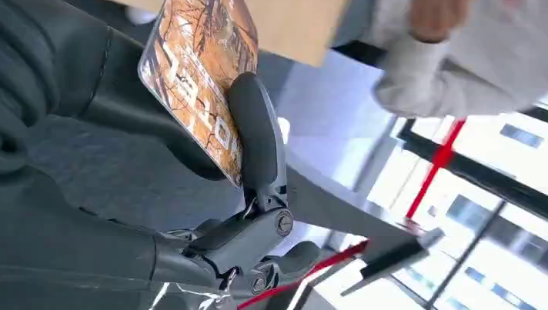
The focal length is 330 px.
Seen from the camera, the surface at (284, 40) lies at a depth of 0.53 m.
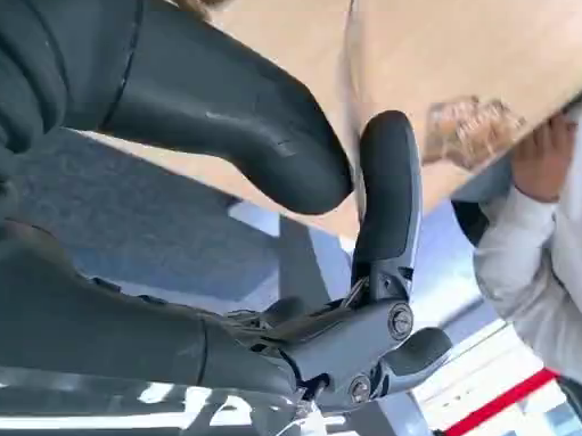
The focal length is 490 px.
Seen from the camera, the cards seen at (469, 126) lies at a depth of 0.51 m.
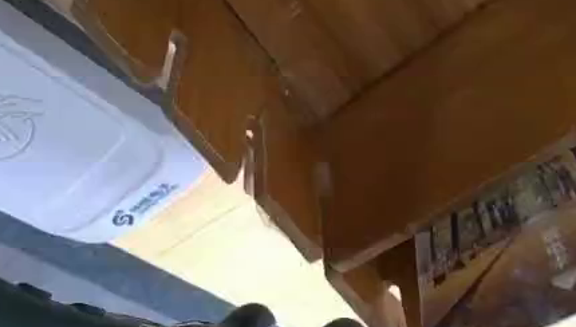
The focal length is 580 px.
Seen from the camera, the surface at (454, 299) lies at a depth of 0.10 m.
